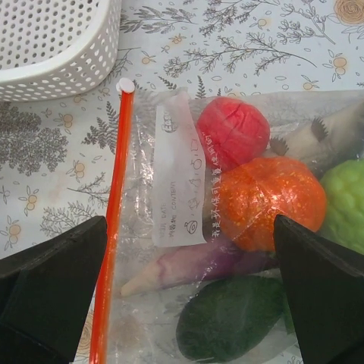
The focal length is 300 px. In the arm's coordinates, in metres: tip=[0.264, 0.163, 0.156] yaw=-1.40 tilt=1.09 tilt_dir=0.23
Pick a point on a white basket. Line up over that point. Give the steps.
White basket: pixel (32, 67)
Spot straight below the gripper: (202, 231)
Gap right in the image ≈ -0.137 m
Gap up in the image ≈ 0.133 m
Image right, in the arm's axes = (cos(yaw), sin(yaw)) = (cos(-1.40), sin(-1.40)) = (0.170, -0.985)
Image up, in the arm's axes = (-sin(yaw), cos(yaw)) = (0.985, 0.170)
Move = gap right · image right + gap up · image up = -0.137 · (0.170, -0.985) + 0.133 · (0.985, 0.170) = (0.108, 0.158) m
Target = tip + move = (0.264, 0.163) + (0.108, 0.158) = (0.372, 0.321) m
Length of the move = √(0.108² + 0.158²) = 0.191 m
Lined up to begin with (within 0.02 m)? 0.191 ≥ 0.02, so no
